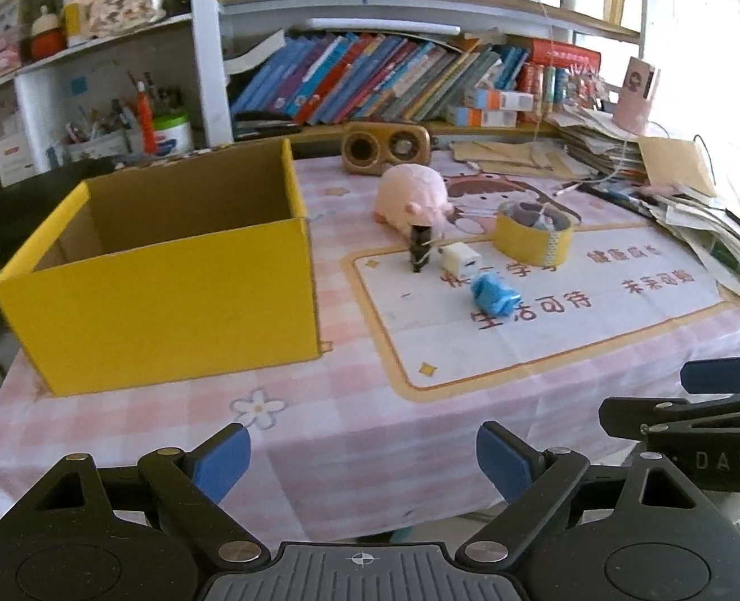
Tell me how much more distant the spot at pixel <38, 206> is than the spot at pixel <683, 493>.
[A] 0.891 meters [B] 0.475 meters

[B] 0.475 meters

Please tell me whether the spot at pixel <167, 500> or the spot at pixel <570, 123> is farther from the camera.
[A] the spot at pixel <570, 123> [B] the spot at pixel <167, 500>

[A] the spot at pixel <570, 123>

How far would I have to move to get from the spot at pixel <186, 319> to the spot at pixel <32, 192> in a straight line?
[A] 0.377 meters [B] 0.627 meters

[B] 0.627 meters

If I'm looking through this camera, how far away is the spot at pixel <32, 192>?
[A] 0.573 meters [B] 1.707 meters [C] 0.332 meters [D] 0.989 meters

[A] 0.573 meters

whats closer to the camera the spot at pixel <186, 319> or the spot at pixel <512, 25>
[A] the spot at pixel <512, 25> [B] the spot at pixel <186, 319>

[B] the spot at pixel <186, 319>

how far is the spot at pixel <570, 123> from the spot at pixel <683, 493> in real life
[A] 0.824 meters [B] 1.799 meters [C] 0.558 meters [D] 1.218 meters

[A] 0.824 meters

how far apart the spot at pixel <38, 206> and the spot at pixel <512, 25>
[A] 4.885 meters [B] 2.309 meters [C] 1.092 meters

[C] 1.092 meters

